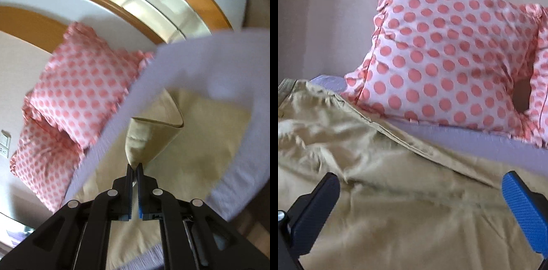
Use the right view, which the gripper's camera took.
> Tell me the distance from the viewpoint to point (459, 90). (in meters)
0.414
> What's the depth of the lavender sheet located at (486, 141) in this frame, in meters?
0.416
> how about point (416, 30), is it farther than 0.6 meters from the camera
No
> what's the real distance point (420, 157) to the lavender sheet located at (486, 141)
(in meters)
0.199
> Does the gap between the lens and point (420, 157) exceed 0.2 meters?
Yes
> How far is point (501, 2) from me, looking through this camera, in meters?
0.397
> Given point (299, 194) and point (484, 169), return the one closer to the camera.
point (299, 194)
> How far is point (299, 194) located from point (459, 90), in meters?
0.365
